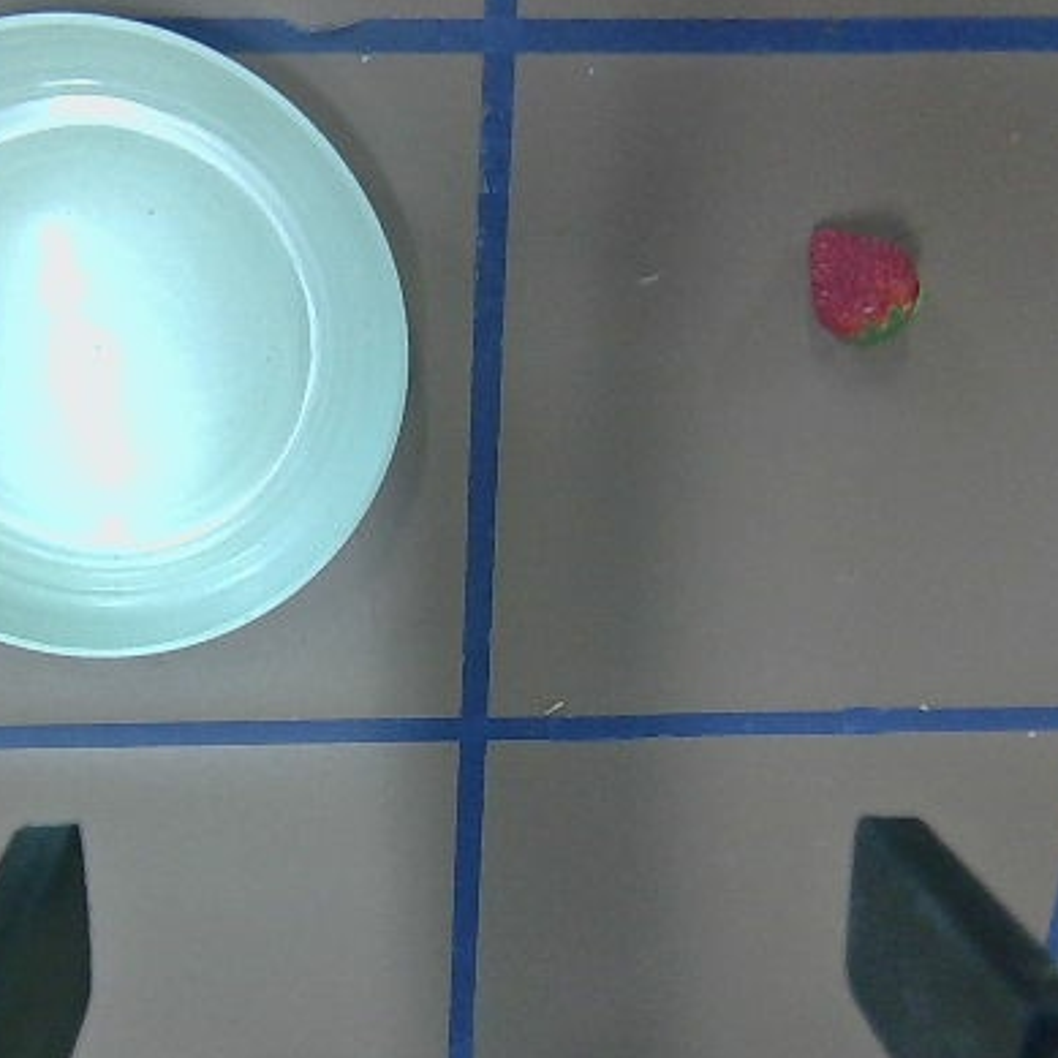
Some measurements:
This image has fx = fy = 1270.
Comparing the real sizes of the strawberry located at 863,276 and the pale mint plate located at 85,325, the larger is the pale mint plate.
Measured along the camera's axes, the move that sends the strawberry located at 863,276 to where the pale mint plate located at 85,325 is comes to 23.9 cm left, 1.2 cm down and 1.6 cm forward.
